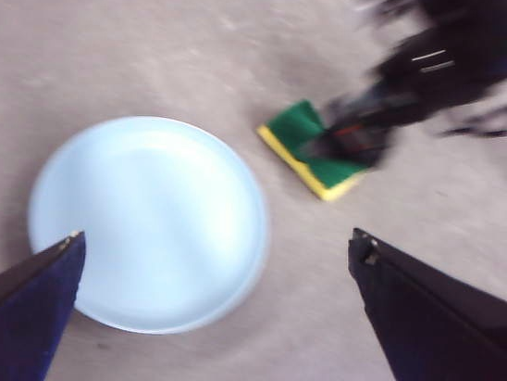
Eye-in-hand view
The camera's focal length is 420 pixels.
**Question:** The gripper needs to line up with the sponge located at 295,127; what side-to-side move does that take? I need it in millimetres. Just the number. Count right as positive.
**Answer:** +82

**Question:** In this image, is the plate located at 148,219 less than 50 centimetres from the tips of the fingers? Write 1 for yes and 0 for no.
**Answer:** 1

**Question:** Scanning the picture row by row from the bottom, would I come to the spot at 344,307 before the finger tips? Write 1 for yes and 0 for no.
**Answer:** 1

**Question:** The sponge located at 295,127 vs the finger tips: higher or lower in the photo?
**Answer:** higher

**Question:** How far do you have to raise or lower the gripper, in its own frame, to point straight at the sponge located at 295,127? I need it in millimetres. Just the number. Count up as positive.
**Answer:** -53

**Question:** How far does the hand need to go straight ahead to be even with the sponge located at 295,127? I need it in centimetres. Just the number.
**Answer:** 31.4

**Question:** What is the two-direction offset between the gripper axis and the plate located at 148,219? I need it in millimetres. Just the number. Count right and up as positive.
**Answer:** (-63, -113)

